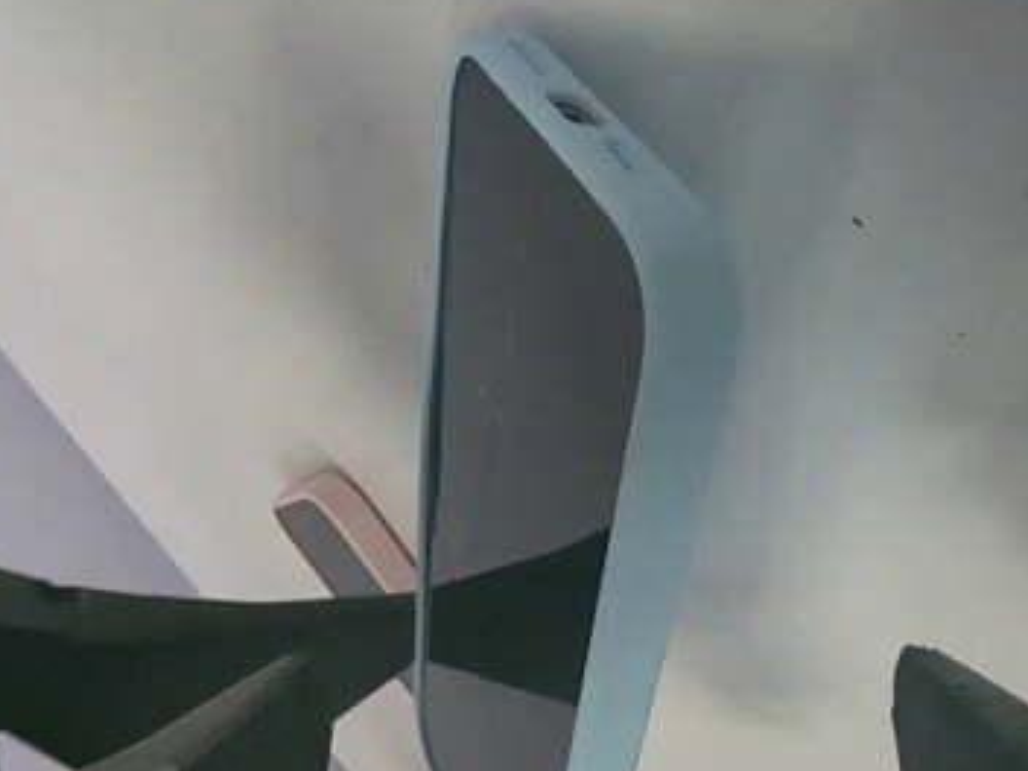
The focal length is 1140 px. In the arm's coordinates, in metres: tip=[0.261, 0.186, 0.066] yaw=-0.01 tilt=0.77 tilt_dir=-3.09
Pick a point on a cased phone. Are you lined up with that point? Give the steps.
Cased phone: pixel (556, 480)
Going straight down, the gripper lands at: (665, 621)
Offset right in the image ≈ -0.024 m
Offset up in the image ≈ 0.008 m
Image right, in the arm's axes = (cos(yaw), sin(yaw)) = (cos(-0.01), sin(-0.01)) = (1.000, -0.010)
Image up, in the arm's axes = (-sin(yaw), cos(yaw)) = (0.010, 1.000)
Move = offset right · image right + offset up · image up = -0.024 · (1.000, -0.010) + 0.008 · (0.010, 1.000) = (-0.024, 0.008) m
Goal = tip + move = (0.261, 0.186) + (-0.024, 0.008) = (0.237, 0.194) m
Distance to move = √((-0.024)² + 0.008²) = 0.025 m
Lined up (within 0.02 m)? 0.025 ≥ 0.02, so no
